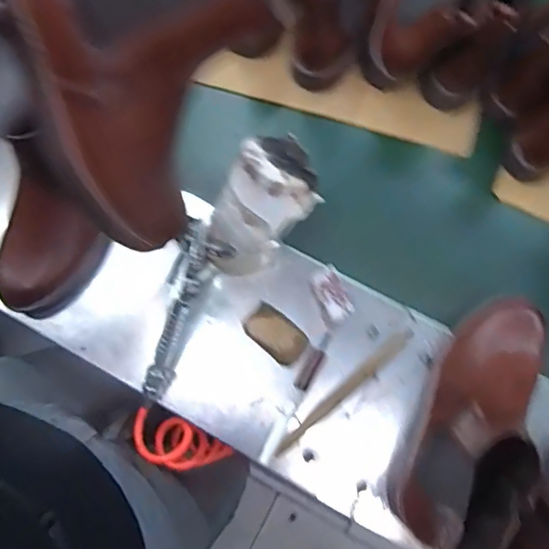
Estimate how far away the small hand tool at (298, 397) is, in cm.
56.4
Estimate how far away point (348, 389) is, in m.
0.555
